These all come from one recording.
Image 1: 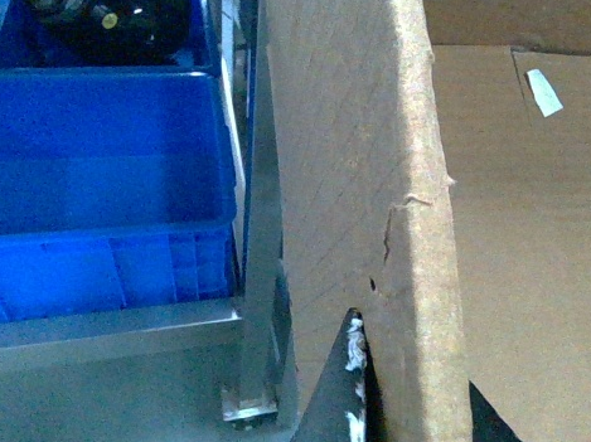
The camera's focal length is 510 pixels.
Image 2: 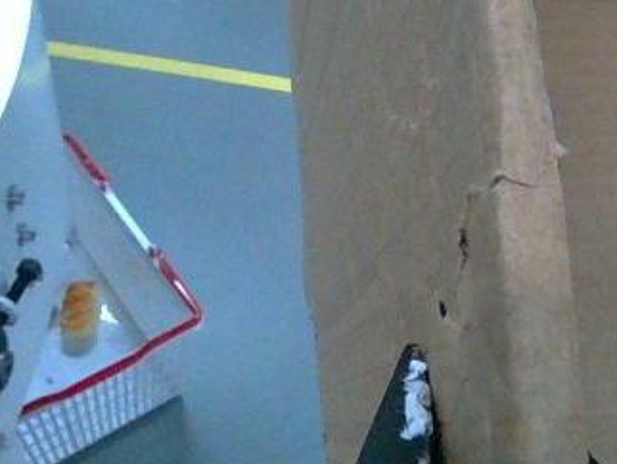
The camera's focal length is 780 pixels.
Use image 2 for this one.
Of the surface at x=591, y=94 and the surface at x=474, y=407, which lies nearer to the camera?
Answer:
The surface at x=474, y=407
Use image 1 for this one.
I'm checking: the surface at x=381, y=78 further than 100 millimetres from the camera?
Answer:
No
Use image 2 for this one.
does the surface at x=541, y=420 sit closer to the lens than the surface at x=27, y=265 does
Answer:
Yes
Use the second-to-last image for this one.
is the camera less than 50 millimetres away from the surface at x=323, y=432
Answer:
No
